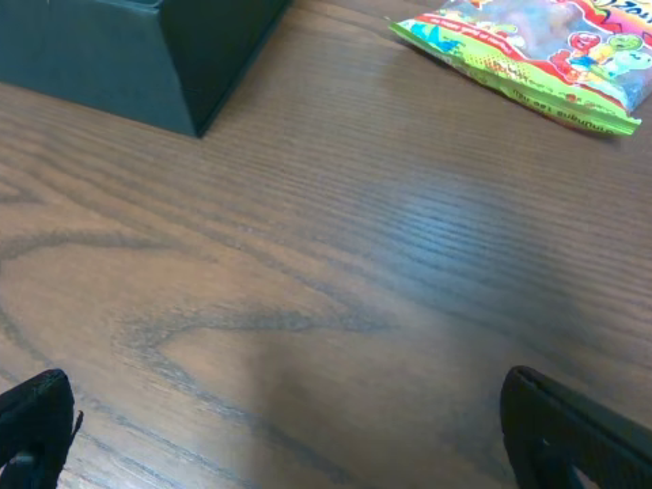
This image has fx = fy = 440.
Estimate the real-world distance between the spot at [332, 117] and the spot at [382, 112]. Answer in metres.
0.030 metres or so.
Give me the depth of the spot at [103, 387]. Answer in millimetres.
The camera is 179 millimetres from the spot at [103, 387].
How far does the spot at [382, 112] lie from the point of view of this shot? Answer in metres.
The camera is 0.261 metres from the spot at [382, 112].
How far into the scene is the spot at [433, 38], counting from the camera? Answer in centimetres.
It's 26.5 centimetres away.
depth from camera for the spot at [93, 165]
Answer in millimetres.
237 millimetres, roughly.
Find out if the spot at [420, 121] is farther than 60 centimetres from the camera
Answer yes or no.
no
